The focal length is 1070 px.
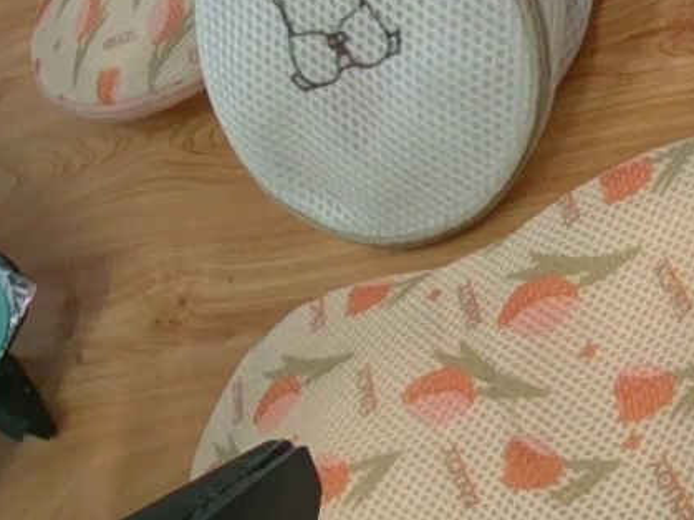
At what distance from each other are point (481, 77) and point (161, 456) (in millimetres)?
245

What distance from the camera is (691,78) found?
401 millimetres

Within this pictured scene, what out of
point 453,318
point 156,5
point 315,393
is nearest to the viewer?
point 453,318

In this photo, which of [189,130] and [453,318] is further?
[189,130]

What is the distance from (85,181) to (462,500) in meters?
0.380

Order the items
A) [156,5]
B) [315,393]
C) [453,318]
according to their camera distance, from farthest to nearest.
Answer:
[156,5]
[315,393]
[453,318]

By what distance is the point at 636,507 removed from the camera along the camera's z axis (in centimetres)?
31.3

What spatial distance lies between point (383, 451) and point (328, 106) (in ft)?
0.493

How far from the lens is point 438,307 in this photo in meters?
0.393

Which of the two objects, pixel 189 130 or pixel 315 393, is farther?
pixel 189 130

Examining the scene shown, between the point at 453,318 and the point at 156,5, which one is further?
the point at 156,5

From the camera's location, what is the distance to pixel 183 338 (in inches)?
21.72

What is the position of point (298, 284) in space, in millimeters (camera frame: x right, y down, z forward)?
(-19, 12, 510)

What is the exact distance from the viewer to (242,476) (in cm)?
12.9

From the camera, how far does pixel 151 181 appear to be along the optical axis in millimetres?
615

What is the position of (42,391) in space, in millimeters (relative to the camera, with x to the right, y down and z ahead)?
(-156, 71, 616)

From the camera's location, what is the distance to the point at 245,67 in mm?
467

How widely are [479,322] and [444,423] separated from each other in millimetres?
38

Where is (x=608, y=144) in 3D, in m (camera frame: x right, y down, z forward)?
(0.104, -0.046, 0.418)

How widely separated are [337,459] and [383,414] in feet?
0.077

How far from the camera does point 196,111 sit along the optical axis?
0.611 metres

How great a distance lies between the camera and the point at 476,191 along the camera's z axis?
436 mm

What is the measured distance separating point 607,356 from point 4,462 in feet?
1.280
